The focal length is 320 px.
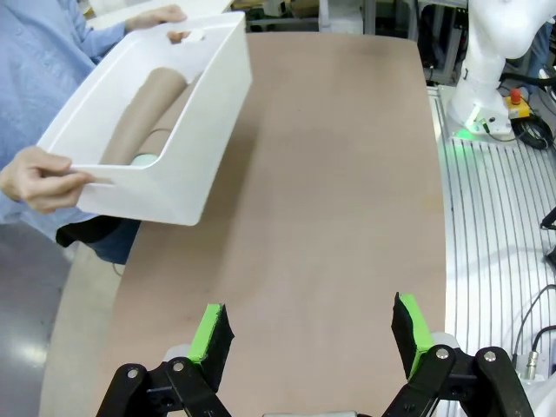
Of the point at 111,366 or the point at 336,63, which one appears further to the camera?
the point at 336,63

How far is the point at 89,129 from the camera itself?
1.492ft

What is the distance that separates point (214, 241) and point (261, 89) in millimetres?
432

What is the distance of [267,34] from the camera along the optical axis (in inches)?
36.68

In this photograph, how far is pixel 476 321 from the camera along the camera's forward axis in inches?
22.18

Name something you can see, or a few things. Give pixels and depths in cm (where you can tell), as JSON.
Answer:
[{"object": "cups", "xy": [143, 116]}, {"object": "basket", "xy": [190, 148], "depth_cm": 38.6}]

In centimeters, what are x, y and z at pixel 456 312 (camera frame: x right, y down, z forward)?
(38.5, 21.4, 58.5)

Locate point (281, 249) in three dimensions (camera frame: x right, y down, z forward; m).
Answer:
(0.006, 0.064, 0.559)

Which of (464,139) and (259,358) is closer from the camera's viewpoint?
(259,358)

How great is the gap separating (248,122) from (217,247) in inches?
12.61

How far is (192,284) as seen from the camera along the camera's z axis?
548 millimetres

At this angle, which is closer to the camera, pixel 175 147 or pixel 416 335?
pixel 416 335

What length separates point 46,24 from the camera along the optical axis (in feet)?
1.292

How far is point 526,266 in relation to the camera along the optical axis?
0.592 m

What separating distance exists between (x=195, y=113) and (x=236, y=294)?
0.308 metres

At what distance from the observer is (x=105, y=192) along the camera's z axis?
36.2cm

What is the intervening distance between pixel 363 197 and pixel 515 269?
0.438 meters

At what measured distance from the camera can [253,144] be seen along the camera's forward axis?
0.690 metres
